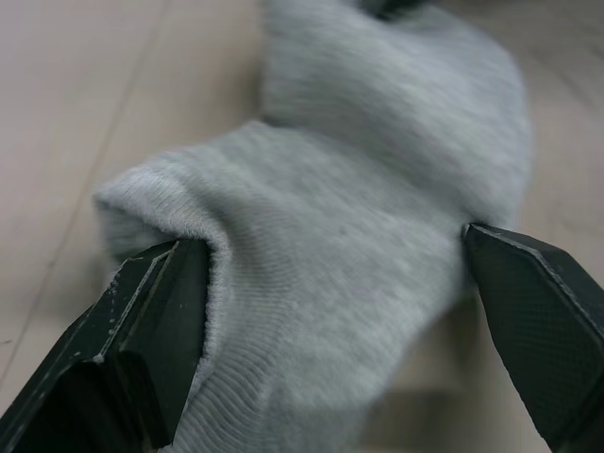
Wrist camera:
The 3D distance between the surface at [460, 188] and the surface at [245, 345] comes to 6.6 centimeters.
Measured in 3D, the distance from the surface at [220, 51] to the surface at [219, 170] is 7.8 centimeters.
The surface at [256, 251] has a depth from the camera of 8.8 centimeters.
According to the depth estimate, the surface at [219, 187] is 9.0 centimeters from the camera.
